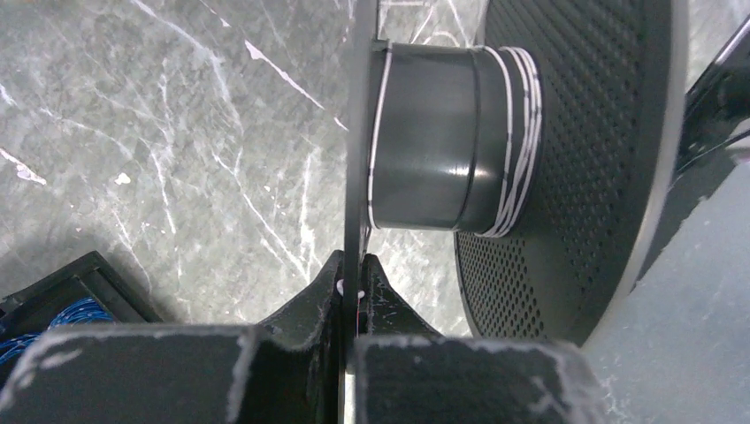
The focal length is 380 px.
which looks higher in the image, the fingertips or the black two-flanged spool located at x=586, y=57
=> the black two-flanged spool located at x=586, y=57
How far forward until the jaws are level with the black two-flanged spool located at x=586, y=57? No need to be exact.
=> ~3 centimetres
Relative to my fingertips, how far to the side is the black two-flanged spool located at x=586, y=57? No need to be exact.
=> 7 centimetres right
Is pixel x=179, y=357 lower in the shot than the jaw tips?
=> yes
